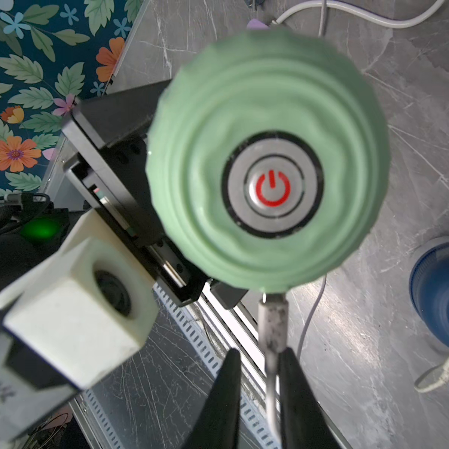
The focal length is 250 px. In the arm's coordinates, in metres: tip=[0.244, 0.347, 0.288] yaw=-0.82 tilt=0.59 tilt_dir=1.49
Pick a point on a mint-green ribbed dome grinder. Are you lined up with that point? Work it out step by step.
Mint-green ribbed dome grinder: pixel (269, 162)
Going straight down, the gripper lands at: (336, 250)
Error right in the image ≈ 0.015 m (measured in the arm's xy plane; from this camera angle, the point appears left of the landing spot)
Error up in the image ≈ 0.066 m
Image right, in the arm's axes = (cos(yaw), sin(yaw)) = (cos(-0.82), sin(-0.82)) = (0.682, -0.731)
Image up, in the arm's axes = (-sin(yaw), cos(yaw)) = (0.731, 0.682)
Move = error right × image right + error up × image up = 0.015 × (0.682, -0.731) + 0.066 × (0.731, 0.682) = (0.058, 0.034) m
Target = tip + move = (0.244, 0.347) + (0.058, 0.034) = (0.302, 0.381) m
Length of the move = √(0.058² + 0.034²) = 0.067 m
Lined up (within 0.02 m)? 0.067 ≥ 0.02, so no
